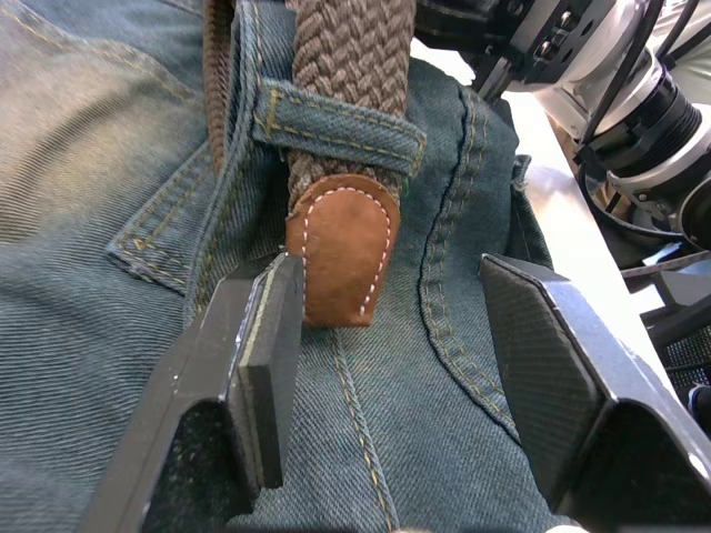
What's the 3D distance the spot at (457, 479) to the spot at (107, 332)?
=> ~0.088 m
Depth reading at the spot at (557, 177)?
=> ~0.290 m
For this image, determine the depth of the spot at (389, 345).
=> ~0.128 m
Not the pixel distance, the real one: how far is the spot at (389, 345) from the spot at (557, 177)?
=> ~0.221 m
